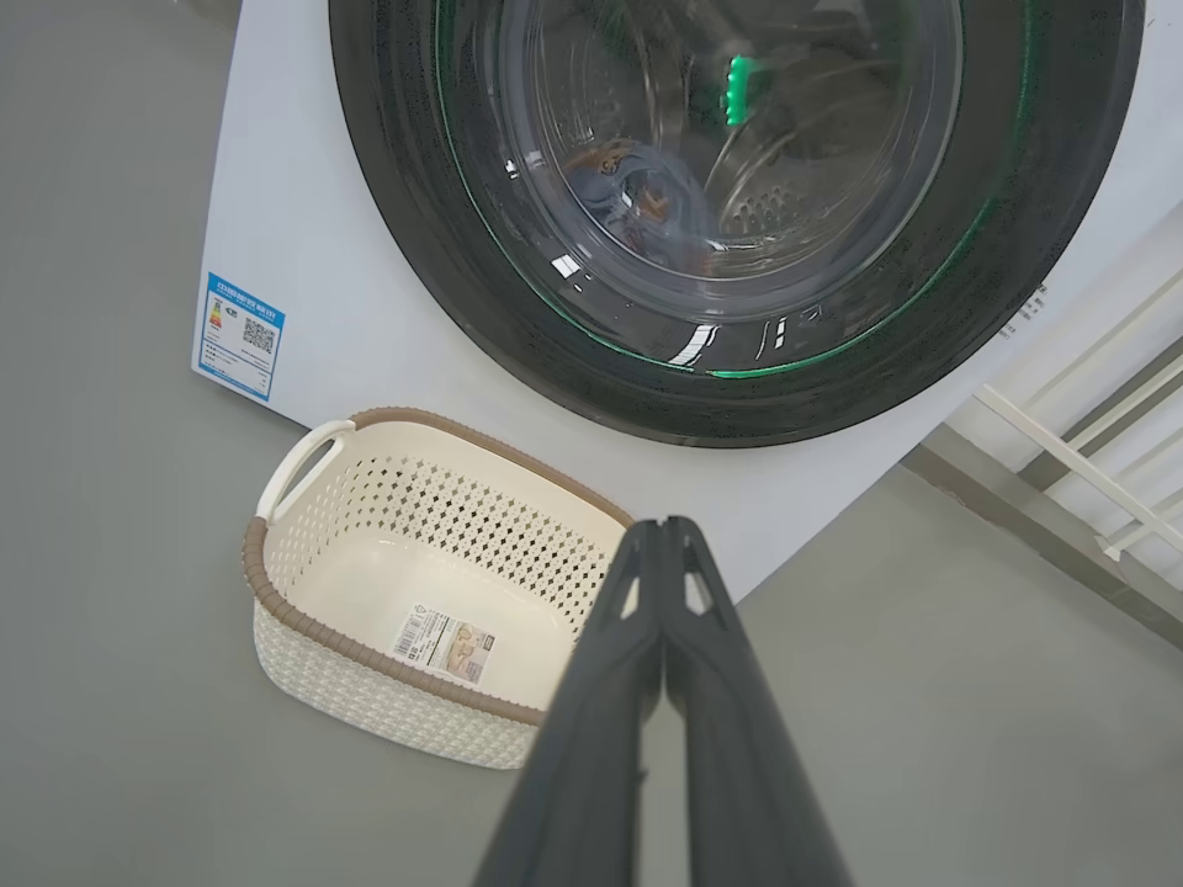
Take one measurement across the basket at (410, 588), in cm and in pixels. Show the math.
Real size ≈ 23.5 cm
Edge pixels: (350, 722), (480, 435)
Size in the image = √((480 - 350)² + (722 - 435)²) = 315 px
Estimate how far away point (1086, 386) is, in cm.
145.8
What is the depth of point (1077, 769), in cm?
93.5
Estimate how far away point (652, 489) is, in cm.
57.7
